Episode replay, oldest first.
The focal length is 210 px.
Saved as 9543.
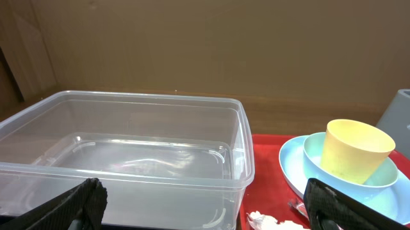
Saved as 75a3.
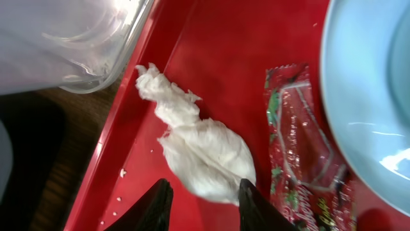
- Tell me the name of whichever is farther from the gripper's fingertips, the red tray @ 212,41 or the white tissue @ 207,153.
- the red tray
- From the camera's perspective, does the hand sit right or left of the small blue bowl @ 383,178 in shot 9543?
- left
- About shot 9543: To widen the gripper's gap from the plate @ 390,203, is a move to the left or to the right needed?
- left
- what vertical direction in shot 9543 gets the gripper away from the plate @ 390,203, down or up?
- up
